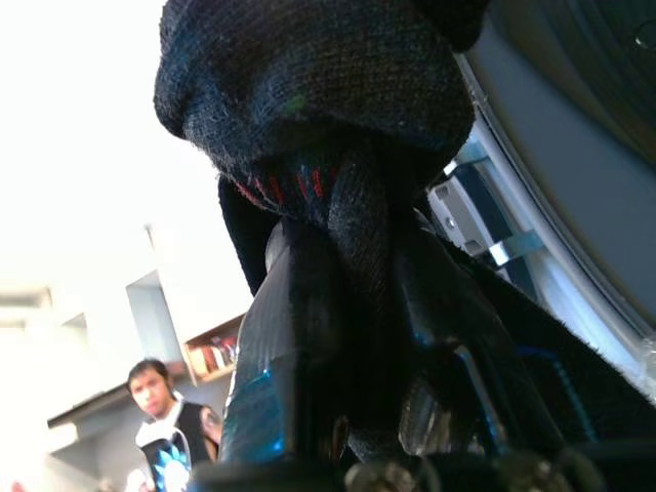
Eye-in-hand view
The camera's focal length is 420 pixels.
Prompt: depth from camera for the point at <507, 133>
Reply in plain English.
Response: The estimated depth of the point at <507, 133> from the camera is 11.6in.

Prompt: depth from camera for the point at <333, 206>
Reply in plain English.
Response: The estimated depth of the point at <333, 206> from the camera is 2.6in.

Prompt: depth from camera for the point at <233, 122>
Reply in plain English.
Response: The estimated depth of the point at <233, 122> from the camera is 2.5in.

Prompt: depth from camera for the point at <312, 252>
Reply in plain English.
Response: The estimated depth of the point at <312, 252> from the camera is 2.5in.

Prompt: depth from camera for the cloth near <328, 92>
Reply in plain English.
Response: The estimated depth of the cloth near <328, 92> from the camera is 2.2in.

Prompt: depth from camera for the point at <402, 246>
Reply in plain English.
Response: The estimated depth of the point at <402, 246> from the camera is 2.6in.

